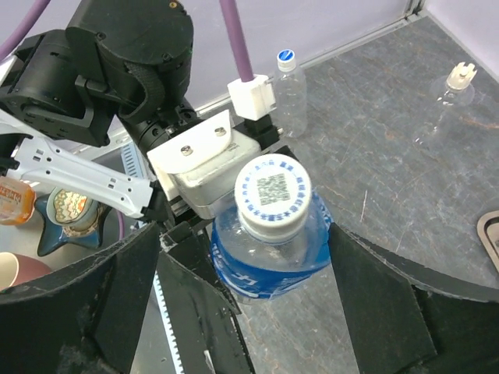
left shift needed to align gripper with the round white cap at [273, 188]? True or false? False
